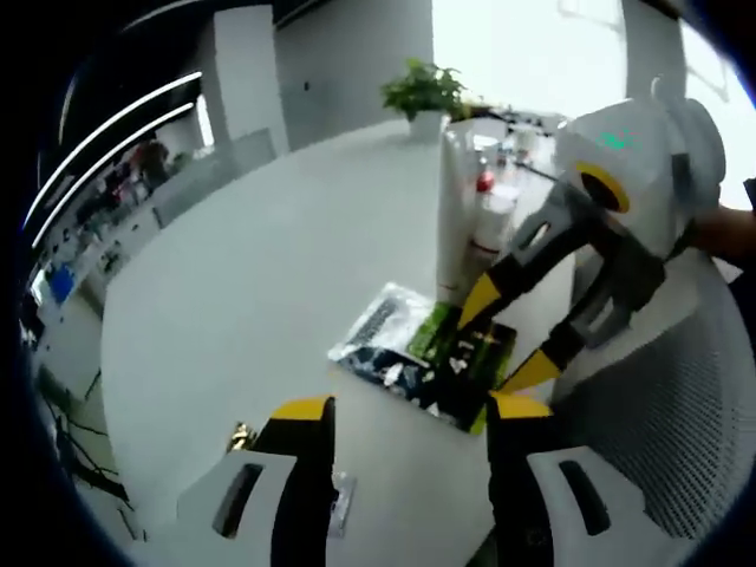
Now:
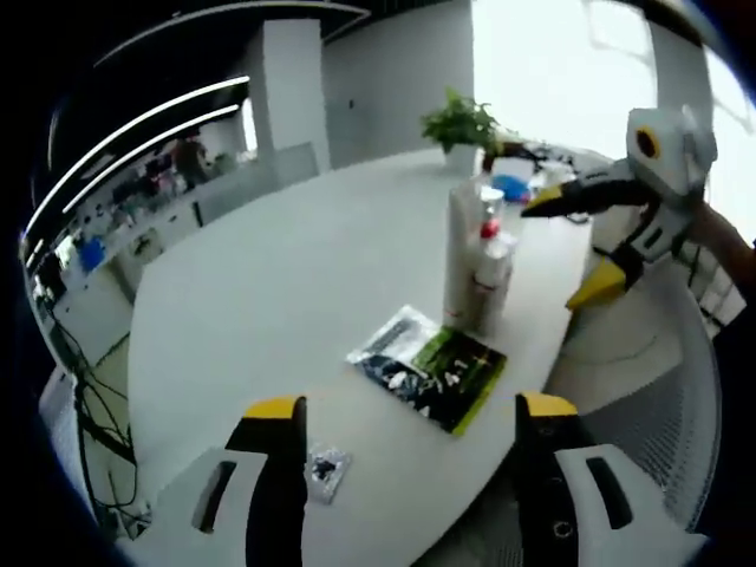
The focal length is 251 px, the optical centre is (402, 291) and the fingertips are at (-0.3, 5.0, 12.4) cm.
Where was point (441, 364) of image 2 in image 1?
[442, 348]
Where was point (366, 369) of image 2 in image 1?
[353, 365]
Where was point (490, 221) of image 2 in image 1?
[485, 173]
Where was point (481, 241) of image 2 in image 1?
[477, 196]
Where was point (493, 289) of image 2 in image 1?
[495, 253]
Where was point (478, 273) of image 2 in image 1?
[478, 234]
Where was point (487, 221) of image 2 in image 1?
[481, 173]
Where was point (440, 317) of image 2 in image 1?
[432, 292]
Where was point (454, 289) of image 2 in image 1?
[449, 258]
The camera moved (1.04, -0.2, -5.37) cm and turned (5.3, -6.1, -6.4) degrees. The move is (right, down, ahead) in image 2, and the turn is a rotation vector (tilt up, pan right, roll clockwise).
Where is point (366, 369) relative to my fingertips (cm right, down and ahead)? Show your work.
In image 1: (353, 365)
Lens distortion: small
Corrected for the turn = (353, 365) rotated by (-5.3, 6.1, 6.4) degrees = (370, 385)
Disparity in y = 385 - 369 = 16 px
Pixels from centre = 385 - 291 = 94 px
Depth = (focal length * move down - pixels from centre * move ahead) / disparity = (251 * (-0.2) - 94 * (-5.37)) / 16 = (-50.2 - (-504.78)) / 16 = 454.58 / 16 = 28.4 cm
Right of the camera ~ -4.2 cm
Down from the camera ~ 9.2 cm
Offset = (right, down, depth) - fingertips = (-4.2, 9.2, 28.4) - (-0.3, 5.0, 12.4) = (-3.9, 4.2, 16.0) cm
Between the fingers? no
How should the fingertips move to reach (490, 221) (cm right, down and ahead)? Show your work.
In image 1: (485, 173)
Lens distortion: significant, but it mostly cancels in the depth
Corrected for the turn = (485, 173) rotated by (-5.3, 6.1, 6.4) degrees = (524, 207)
Disparity in x = 524 - 490 = 34 px
Pixels from centre = 524 - 402 = 122 px
Depth = (focal length * move right - pixels from centre * move ahead) / disparity = (251 * 1.04 - 122 * (-5.37)) / 34 = (261.04 - (-655.14)) / 34 = 916.18 / 34 = 26.9 cm
Right of the camera ~ 10.2 cm
Down from the camera ~ -8.0 cm
Offset = (right, down, depth) - fingertips = (10.2, -8.0, 26.9) - (-0.3, 5.0, 12.4) = (10.5, -13.0, 14.5) cm
Between the fingers? no
